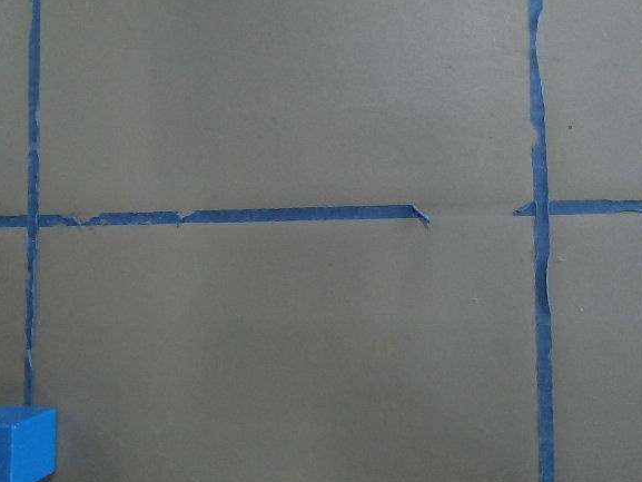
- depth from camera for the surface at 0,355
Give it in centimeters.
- Approximately 41.4 centimeters.
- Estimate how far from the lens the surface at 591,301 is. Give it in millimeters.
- About 359 millimeters.
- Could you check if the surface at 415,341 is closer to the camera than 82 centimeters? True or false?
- True
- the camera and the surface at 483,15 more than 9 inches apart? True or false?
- True
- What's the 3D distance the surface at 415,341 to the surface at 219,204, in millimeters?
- They're about 180 millimeters apart.
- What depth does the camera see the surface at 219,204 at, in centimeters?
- It's about 39.7 centimeters away.
